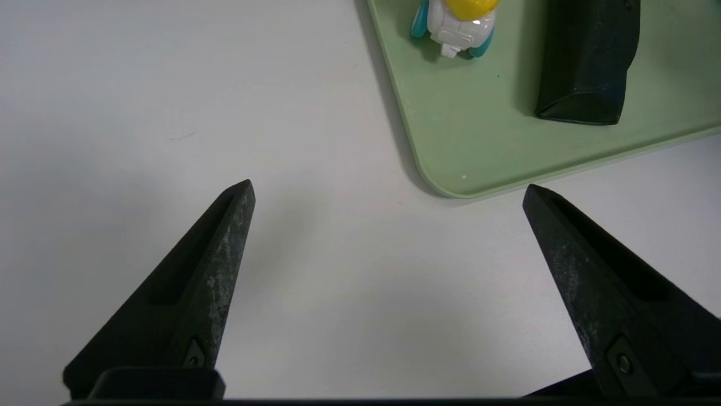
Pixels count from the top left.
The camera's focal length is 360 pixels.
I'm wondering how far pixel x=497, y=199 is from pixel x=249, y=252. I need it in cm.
18.0 centimeters
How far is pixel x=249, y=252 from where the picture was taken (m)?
0.238 meters
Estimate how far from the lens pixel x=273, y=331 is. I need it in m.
0.234 meters
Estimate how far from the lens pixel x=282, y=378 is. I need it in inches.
9.1 inches
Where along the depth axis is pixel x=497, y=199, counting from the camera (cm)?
26.9 centimeters
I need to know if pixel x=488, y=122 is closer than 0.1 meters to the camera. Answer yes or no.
no
